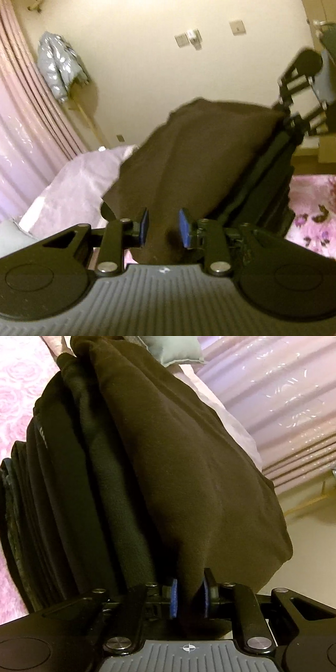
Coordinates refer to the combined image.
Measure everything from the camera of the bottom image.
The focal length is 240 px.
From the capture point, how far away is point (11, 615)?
1.061 feet

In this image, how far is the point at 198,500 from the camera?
151mm

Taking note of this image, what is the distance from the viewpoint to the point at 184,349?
2.298ft

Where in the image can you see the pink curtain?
[318, 385]

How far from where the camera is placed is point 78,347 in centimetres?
18.5

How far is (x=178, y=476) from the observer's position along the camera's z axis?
0.154m

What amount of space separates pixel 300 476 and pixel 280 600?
6.104ft

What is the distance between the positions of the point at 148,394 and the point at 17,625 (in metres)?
0.169

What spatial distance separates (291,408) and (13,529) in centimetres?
175.2

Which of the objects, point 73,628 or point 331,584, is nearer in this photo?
point 73,628

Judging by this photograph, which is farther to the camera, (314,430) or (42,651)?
(314,430)

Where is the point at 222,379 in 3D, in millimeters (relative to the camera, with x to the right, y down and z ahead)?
(383, -924, 1583)

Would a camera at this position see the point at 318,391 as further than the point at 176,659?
Yes

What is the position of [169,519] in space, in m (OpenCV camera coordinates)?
(0.001, 0.009, 0.147)

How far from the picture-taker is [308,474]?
160.1 cm

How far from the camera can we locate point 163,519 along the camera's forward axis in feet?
0.485

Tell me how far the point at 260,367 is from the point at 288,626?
1.793 metres

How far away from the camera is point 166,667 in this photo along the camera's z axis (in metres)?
0.049
